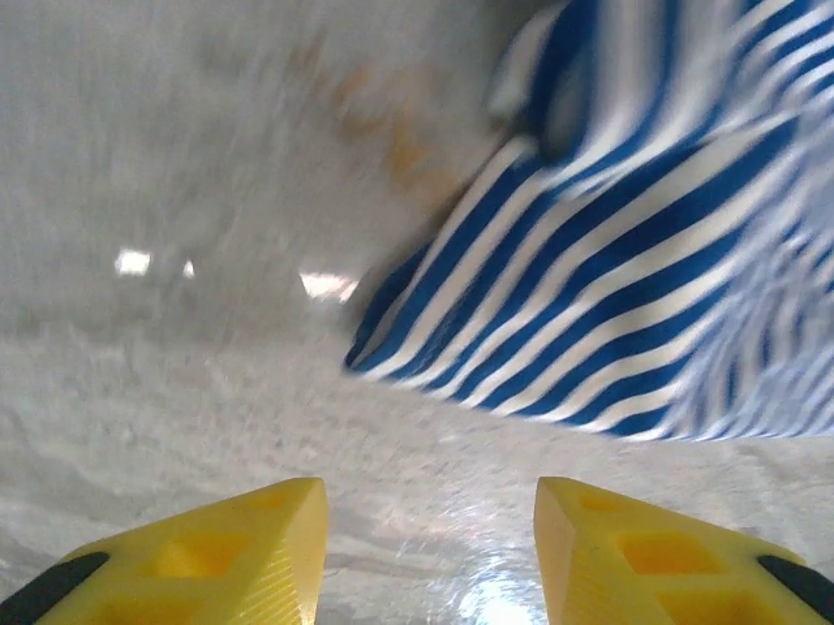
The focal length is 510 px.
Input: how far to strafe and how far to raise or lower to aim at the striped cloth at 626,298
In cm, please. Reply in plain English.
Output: 4.4 centimetres right and 2.5 centimetres up in the gripper's own frame.
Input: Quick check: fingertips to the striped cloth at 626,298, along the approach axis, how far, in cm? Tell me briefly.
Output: Estimated 3.6 centimetres.
